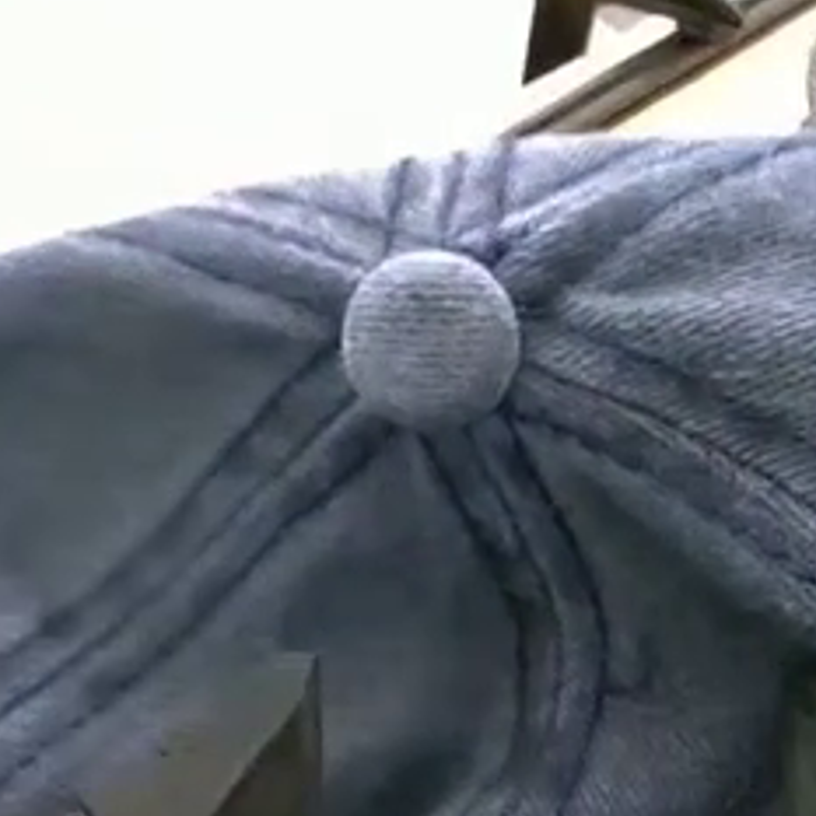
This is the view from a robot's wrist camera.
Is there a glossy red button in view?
No
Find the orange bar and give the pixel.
I don't see any orange bar in this image.
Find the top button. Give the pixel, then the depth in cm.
(432,334), 10.5 centimeters
